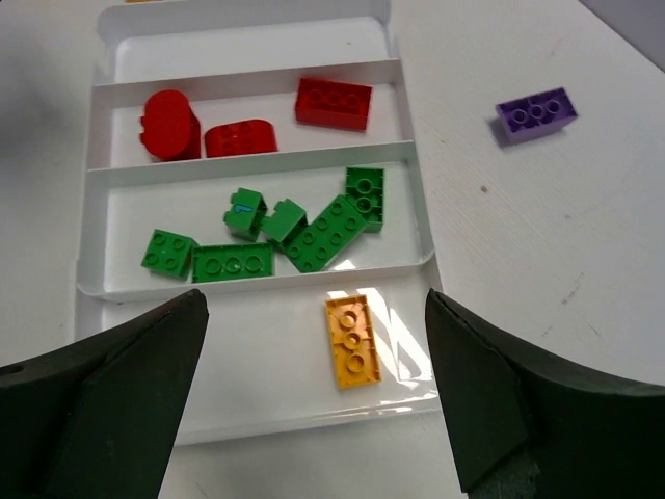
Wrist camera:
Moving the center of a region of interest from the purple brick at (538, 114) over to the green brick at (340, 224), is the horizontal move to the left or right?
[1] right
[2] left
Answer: 2
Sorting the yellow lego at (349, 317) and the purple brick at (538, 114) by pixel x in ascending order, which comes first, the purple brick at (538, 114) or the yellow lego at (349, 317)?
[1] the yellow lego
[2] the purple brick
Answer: 1
